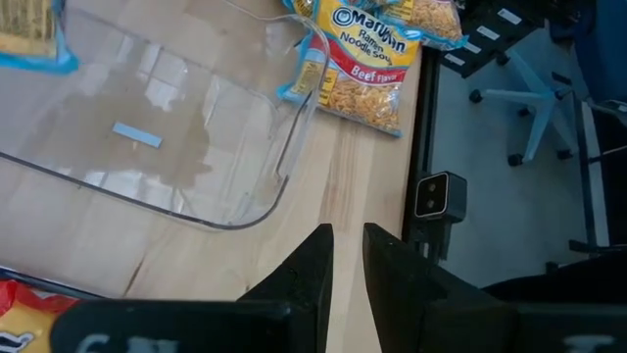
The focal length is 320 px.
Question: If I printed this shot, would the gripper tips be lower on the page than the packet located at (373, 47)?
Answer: Yes.

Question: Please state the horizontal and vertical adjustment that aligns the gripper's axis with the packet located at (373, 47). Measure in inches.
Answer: Right: 1.9 inches and up: 2.8 inches.

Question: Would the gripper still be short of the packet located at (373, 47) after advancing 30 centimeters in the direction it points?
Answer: No.

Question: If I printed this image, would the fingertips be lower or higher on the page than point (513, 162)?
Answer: Lower.

